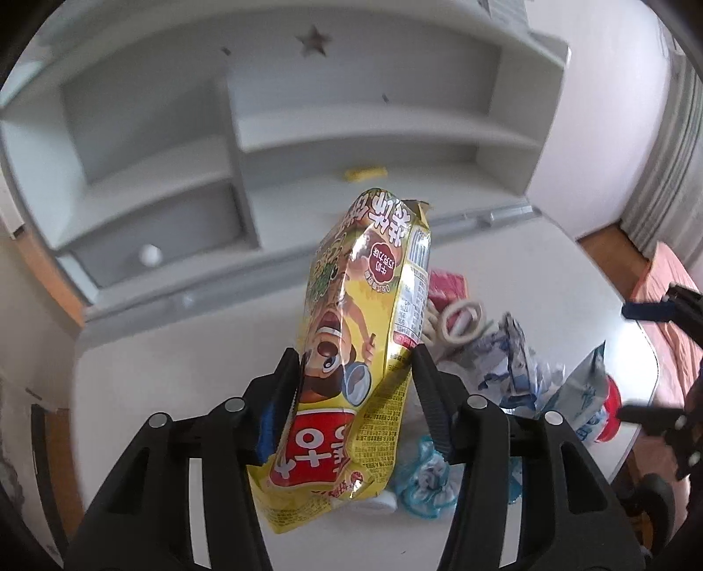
[request] how far is the surface at (511,328) from the surface at (440,173) in real life
[reply] About 0.35 meters.
[request] Tell me the distance from the viewpoint to the surface at (440,173).
[reply] About 0.45 meters.
[request] Is the surface at (139,363) more remote from the camera than the surface at (385,103)?
[reply] No.
[request] For the surface at (285,405) and the surface at (511,328), which is farther from the camera?
[reply] The surface at (511,328).
